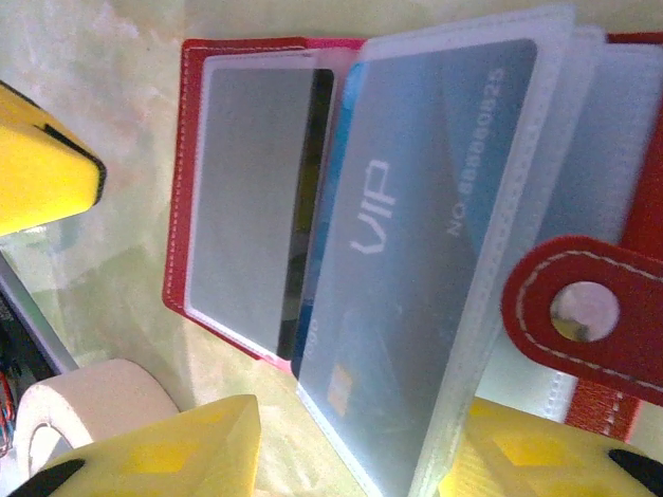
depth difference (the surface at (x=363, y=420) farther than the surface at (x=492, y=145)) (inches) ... 0.9
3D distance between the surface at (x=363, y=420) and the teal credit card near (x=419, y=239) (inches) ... 1.6
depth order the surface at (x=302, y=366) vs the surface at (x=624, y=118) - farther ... surface at (x=302, y=366)
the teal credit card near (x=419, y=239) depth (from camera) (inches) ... 3.0
